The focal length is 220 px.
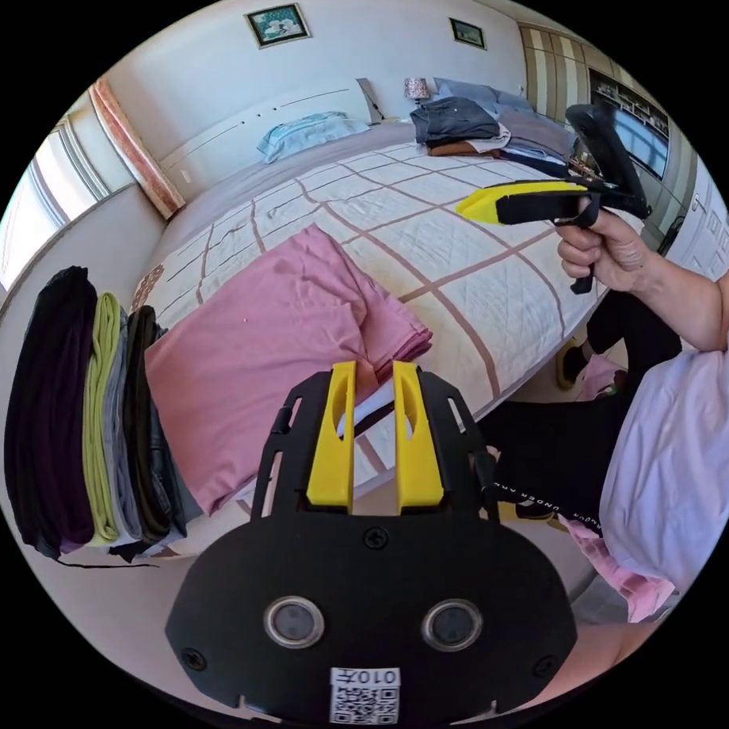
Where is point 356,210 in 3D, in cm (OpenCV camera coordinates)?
(-2.1, -38.2, 47.5)

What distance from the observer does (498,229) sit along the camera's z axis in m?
0.358

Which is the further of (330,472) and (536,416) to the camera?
(536,416)

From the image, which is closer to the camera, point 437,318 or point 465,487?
point 465,487

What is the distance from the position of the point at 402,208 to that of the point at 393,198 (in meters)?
0.074

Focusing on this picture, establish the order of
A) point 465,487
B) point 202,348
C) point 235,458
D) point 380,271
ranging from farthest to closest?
point 380,271, point 202,348, point 235,458, point 465,487

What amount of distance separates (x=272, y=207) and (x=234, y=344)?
666 millimetres

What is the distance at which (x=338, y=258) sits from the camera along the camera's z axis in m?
0.235

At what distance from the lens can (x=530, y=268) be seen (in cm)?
30.9

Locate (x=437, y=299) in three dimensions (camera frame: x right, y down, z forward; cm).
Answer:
(10.6, -9.5, 30.8)

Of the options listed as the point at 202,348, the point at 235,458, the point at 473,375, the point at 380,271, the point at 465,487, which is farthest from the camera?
the point at 380,271

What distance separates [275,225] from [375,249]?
13.95 inches

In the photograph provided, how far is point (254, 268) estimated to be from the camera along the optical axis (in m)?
0.246

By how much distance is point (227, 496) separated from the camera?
0.602 feet

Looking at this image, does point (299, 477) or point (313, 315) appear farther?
point (313, 315)

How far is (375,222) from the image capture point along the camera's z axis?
43.2 cm

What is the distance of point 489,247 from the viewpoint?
1.114ft

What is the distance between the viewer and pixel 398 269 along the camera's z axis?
13.62 inches

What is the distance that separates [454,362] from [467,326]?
5.9cm

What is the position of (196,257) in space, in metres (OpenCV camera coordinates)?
(-0.582, -0.373, 0.584)

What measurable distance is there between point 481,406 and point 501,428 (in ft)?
0.509

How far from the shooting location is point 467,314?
0.294m

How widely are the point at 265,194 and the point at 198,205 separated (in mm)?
920
